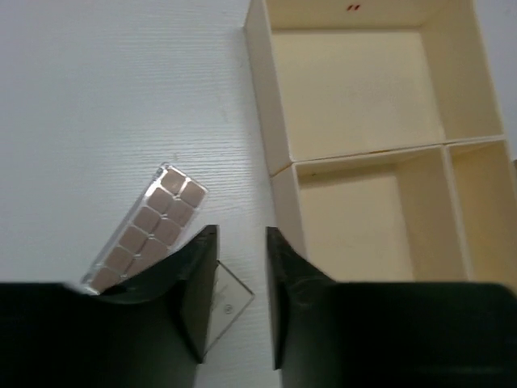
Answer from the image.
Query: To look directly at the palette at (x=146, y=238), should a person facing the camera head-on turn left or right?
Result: right
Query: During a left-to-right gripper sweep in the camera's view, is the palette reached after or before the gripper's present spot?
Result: before
